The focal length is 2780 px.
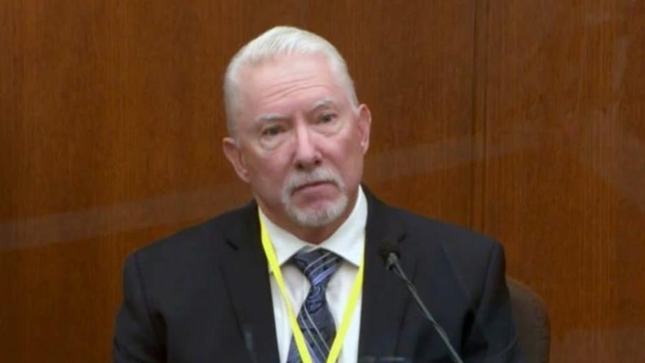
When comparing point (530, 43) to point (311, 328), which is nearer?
point (311, 328)

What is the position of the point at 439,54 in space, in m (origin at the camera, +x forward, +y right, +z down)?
(8.75, 0.37, -0.40)

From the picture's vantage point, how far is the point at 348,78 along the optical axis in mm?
6106

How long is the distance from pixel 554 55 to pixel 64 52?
160 centimetres

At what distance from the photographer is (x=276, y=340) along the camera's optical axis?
584cm

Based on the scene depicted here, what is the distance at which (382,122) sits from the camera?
8.80m

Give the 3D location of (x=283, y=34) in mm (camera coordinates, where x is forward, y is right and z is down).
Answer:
(6067, -84, -320)

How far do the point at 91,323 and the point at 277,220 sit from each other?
314 centimetres

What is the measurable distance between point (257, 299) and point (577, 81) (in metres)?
2.82

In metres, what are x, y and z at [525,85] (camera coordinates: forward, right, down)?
(8.66, 0.63, -0.30)

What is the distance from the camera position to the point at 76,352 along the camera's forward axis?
9.27 m

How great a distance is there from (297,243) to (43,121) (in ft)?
10.2

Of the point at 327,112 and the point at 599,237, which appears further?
the point at 599,237

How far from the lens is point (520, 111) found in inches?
341

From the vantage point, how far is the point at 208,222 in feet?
21.0

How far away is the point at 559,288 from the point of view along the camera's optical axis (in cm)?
873

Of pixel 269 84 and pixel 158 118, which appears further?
pixel 158 118

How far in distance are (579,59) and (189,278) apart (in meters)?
2.77

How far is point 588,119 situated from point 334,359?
305cm

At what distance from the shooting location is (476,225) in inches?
348

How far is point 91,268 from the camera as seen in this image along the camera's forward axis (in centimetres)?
917
